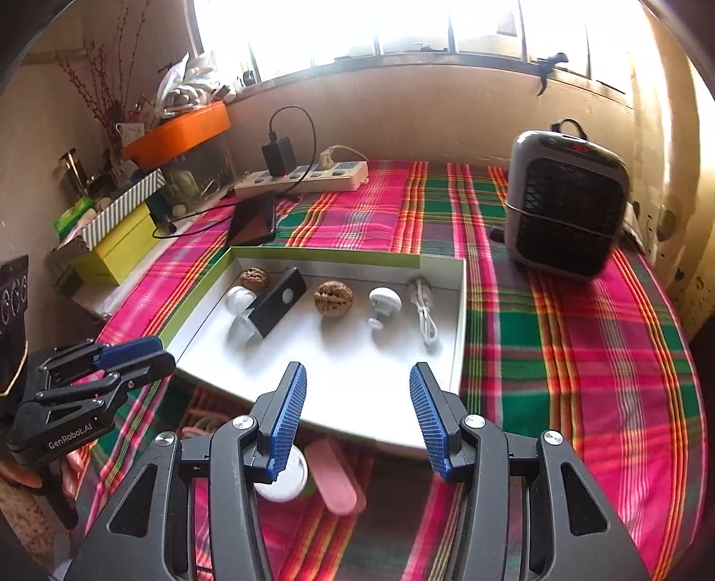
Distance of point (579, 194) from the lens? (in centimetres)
15.6 centimetres.
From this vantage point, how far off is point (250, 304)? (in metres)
0.224 metres.
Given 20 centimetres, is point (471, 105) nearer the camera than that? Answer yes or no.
No.
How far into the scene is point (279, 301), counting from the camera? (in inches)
9.3 inches.
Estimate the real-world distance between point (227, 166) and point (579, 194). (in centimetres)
69.2 centimetres.
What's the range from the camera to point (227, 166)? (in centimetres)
56.8 centimetres.
